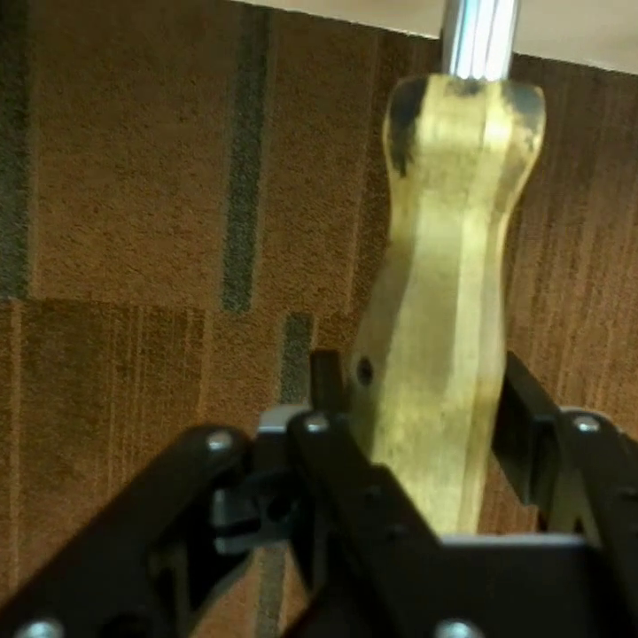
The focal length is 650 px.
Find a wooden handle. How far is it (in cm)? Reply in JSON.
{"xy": [447, 267], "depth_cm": 14.3}
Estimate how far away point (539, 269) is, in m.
1.027
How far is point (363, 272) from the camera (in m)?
1.020
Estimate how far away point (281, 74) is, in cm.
93.3
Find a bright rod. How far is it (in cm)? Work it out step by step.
Location: (480, 39)
Edges: (442, 40), (513, 40)
Size in the image = 513 - 442 = 71 px
Physical size ≈ 1.5 cm
Depth = focal length · physical size / size in the image = 650 · 1.5 / 71 = 13.7 cm
